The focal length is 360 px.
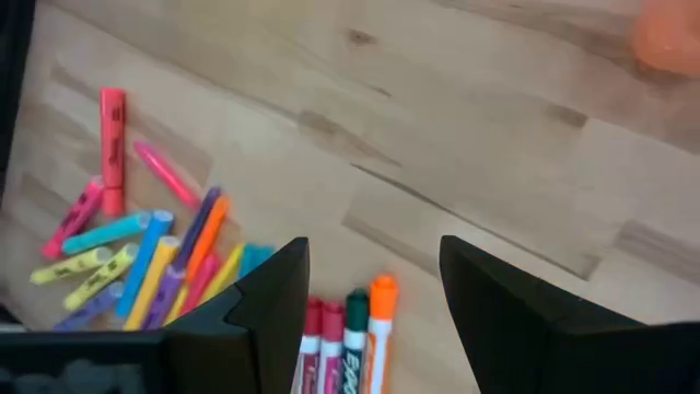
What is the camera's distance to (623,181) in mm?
200

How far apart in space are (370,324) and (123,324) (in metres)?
0.28

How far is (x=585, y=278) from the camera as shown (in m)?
0.21

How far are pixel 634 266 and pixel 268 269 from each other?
8.55 inches

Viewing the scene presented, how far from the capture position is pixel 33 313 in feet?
1.41

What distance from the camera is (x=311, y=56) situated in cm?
26.5

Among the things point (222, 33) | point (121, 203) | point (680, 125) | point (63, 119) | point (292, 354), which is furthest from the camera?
point (63, 119)

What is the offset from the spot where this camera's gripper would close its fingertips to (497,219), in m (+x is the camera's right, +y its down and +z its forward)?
(0.084, -0.003, 0.117)

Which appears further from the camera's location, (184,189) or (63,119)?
(63,119)

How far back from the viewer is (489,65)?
0.724 feet

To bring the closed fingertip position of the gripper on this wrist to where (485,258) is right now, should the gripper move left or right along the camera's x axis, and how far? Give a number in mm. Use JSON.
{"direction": "right", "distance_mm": 25}

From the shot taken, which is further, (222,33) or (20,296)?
(20,296)

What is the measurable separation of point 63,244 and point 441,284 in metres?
0.38

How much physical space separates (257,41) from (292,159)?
0.322ft

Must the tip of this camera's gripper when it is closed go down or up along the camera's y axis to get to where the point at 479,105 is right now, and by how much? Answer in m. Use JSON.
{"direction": "up", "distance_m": 0.075}

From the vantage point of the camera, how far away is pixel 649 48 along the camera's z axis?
169 mm

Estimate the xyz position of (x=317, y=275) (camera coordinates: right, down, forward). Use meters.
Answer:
(-0.023, 0.062, 0.278)

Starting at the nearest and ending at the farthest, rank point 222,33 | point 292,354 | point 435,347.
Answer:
point 292,354, point 435,347, point 222,33

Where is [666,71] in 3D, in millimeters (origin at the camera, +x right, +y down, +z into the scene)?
(170, -65, 189)

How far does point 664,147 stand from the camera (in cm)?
19.2

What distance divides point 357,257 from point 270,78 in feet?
0.51

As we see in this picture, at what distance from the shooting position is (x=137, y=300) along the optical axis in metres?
0.34

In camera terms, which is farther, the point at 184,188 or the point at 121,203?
the point at 121,203

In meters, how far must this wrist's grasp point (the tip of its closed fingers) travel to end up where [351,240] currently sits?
0.16

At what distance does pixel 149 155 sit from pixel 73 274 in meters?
0.18

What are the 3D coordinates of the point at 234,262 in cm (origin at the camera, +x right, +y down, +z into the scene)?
(-9.5, 5.7, 30.0)

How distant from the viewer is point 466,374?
0.24 metres
